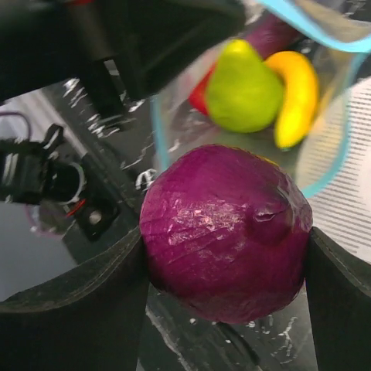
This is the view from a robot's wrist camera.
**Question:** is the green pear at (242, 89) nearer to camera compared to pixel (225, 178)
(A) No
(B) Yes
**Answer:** (A) No

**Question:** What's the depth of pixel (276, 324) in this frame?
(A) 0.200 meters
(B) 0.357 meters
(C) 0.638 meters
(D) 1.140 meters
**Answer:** (B) 0.357 meters

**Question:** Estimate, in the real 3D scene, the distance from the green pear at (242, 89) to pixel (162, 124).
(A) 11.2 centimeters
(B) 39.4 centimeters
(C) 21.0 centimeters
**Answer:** (C) 21.0 centimeters

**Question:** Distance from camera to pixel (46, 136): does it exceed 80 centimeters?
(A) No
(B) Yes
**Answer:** (A) No

